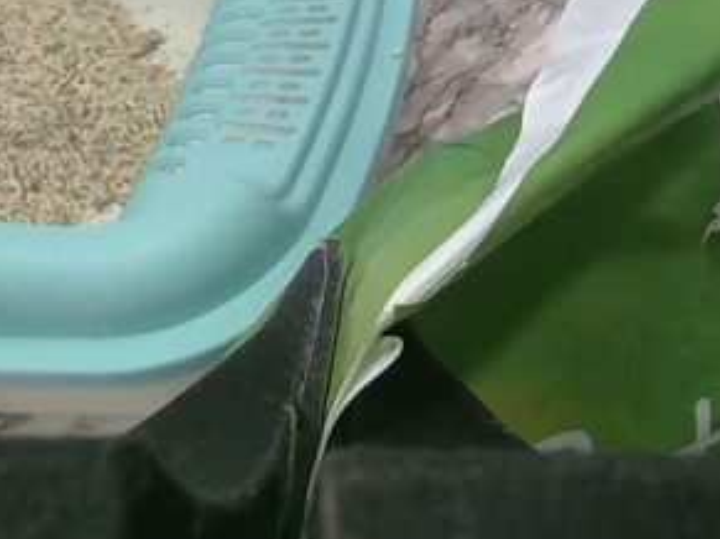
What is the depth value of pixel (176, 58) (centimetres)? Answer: ~52.1 centimetres
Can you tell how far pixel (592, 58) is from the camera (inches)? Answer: ~4.9 inches
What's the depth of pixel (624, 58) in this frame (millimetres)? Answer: ~122 millimetres
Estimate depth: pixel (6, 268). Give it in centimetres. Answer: ~31.4 centimetres
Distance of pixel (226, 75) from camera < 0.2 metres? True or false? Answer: False
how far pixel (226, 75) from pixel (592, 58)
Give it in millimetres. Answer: ~260 millimetres
